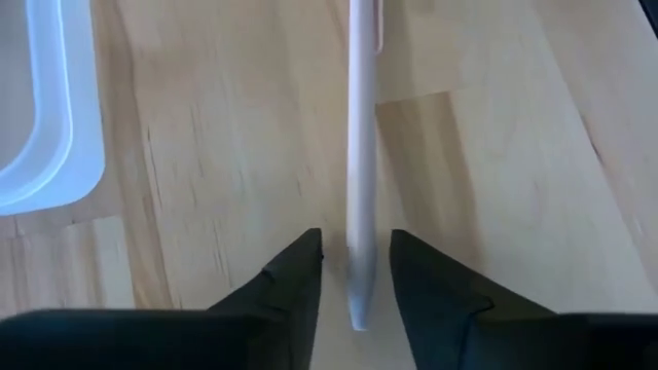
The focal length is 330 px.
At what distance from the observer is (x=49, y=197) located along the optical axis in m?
0.085

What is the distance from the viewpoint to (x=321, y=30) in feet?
0.394

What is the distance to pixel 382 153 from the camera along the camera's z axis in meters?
0.114

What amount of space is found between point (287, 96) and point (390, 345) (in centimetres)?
8.8

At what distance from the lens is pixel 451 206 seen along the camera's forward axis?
0.113 m

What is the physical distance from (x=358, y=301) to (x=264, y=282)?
4.3 cm

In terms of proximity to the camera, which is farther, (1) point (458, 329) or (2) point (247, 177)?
(2) point (247, 177)

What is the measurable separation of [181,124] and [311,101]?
0.044 meters

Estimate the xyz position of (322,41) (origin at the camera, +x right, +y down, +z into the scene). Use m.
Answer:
(-0.003, -0.053, 0.119)

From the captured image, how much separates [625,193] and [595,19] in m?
0.070

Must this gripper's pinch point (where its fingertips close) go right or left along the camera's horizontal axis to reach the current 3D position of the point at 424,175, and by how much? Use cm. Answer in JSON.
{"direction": "right", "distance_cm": 2.1}

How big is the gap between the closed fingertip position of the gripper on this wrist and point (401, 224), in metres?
0.015

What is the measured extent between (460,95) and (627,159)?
66mm

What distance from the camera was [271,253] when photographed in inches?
4.14

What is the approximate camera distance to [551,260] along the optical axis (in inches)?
4.42

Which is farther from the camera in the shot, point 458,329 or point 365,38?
point 365,38

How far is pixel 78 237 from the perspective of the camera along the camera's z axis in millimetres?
101

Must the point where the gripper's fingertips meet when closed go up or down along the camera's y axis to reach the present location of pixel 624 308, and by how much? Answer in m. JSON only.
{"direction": "down", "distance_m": 0.022}

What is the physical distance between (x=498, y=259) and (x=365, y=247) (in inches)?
1.80

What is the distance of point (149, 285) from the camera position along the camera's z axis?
0.101m

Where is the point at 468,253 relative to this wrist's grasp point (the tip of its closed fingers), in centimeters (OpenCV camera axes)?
(3.5, 0.3, 0.1)

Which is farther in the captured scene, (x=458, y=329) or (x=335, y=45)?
(x=335, y=45)

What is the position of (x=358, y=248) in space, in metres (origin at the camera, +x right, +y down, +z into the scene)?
(0.008, 0.019, 0.105)

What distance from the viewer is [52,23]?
0.279 feet

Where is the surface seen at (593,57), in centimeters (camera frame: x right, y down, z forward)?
(10.1, -5.1, 12.7)
